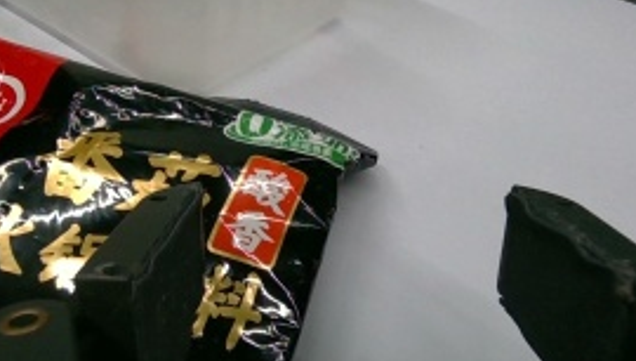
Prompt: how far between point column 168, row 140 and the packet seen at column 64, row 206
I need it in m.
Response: 0.032 m

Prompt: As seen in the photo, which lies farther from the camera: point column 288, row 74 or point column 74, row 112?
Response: point column 288, row 74

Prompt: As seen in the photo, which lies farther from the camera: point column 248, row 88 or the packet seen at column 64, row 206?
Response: point column 248, row 88

